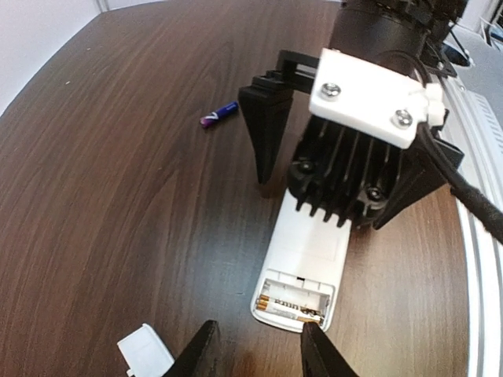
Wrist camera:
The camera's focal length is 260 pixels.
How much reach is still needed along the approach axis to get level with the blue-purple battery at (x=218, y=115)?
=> 20.2 cm along the approach axis.
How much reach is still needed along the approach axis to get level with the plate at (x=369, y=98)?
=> 2.3 cm along the approach axis.
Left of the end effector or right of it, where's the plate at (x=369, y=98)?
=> right
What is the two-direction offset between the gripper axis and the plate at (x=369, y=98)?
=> To line the gripper up with the plate at (x=369, y=98) in its own frame, it should move 3.6 cm to the right and 8.4 cm up.
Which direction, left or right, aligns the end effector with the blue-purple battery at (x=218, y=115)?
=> My answer: left.
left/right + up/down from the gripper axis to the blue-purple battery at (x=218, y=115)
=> Move 4.3 cm to the left and 5.5 cm up.
